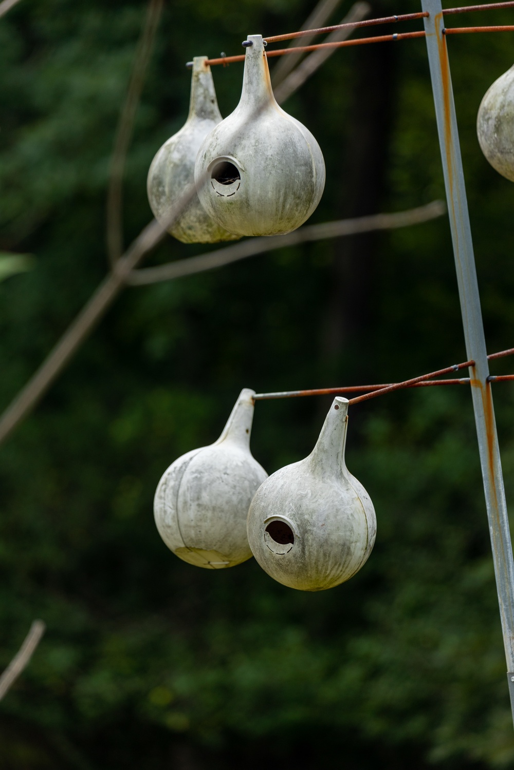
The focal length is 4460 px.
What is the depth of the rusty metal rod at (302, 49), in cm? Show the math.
Edge pixels: (207, 63), (425, 31)
Real span: about 33.3 cm
Span in the image = sqrt((425 - 207)^2 + (63 - 31)^2) = 220 px
Depth = focal length * real span / span in the image = 4460 * 33.3 / 220 = 675.1 cm
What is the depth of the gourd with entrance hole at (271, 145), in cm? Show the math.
Edge pixels: (259, 34), (259, 235)
Real span: about 31.1 cm
Span in the image = 235 - 34 = 201 px
Depth = focal length * real span / span in the image = 4460 * 31.1 / 201 = 690.1 cm
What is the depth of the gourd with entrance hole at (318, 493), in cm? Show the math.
Edge pixels: (334, 398), (334, 586)
Real span: about 29.0 cm
Span in the image = 586 - 398 = 188 px
Depth = focal length * real span / span in the image = 4460 * 29.0 / 188 = 688.0 cm
